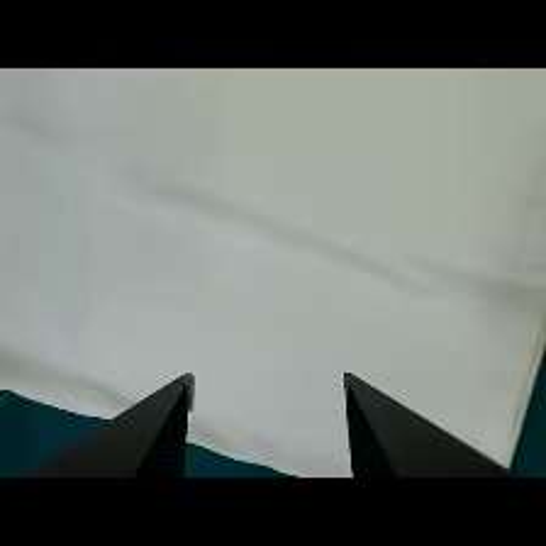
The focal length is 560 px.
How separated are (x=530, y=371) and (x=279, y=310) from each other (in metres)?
0.14

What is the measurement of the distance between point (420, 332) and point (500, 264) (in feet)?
0.18

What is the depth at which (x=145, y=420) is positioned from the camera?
12.9 centimetres

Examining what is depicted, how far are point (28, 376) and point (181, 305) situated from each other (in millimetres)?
131

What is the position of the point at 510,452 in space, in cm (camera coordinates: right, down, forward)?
(15.4, 8.4, 31.5)

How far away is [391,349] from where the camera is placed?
319 millimetres

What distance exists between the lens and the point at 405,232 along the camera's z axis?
30.3 cm

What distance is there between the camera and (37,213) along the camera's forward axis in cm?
36.1

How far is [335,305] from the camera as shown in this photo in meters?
0.32

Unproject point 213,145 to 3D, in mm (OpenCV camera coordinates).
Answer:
(-14, -91, 322)

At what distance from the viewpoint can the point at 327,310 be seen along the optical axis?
324 mm

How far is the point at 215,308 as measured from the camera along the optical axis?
34.3 cm

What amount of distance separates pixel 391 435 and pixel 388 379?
0.20m

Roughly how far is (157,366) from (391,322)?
0.494 feet

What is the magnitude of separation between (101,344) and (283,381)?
0.409 ft

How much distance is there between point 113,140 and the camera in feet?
1.11

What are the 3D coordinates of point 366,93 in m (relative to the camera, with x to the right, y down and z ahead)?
(0.068, -0.110, 0.294)

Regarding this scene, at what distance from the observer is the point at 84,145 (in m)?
0.34
